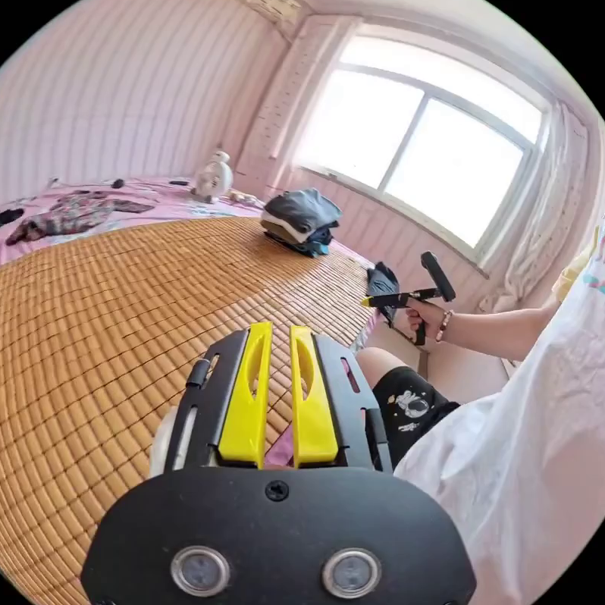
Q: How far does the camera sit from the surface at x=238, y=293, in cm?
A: 54.5
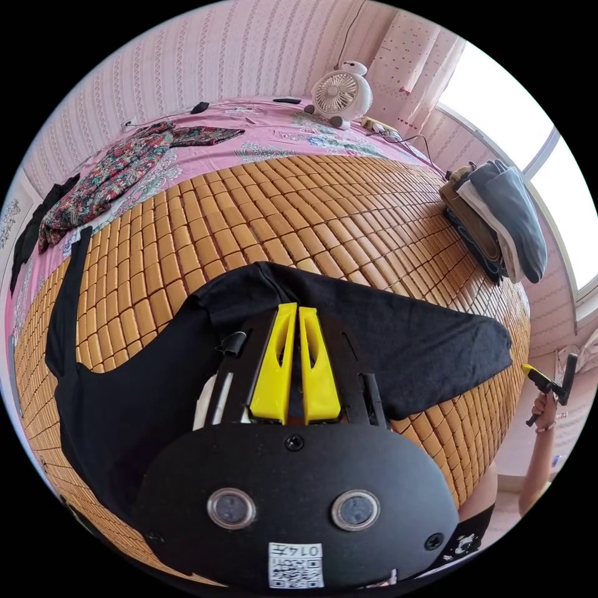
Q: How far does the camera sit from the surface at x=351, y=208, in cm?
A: 24.5
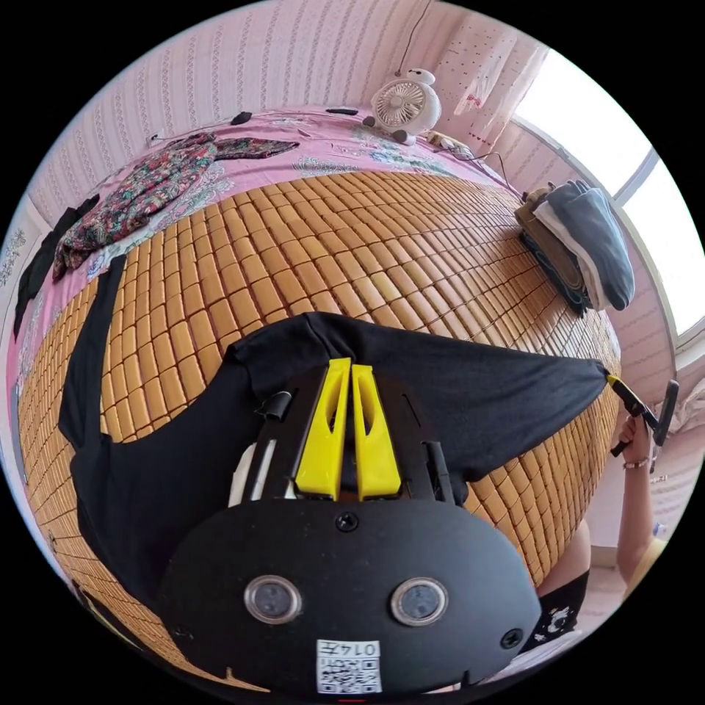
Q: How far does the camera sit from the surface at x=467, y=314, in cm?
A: 22.5
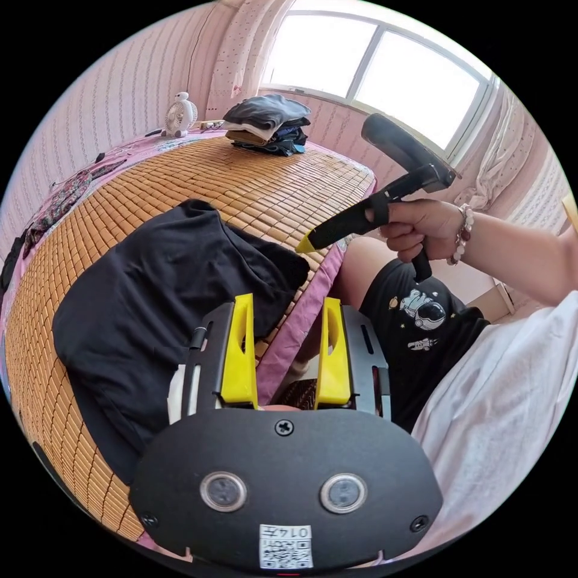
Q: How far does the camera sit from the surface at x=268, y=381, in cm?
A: 20.6
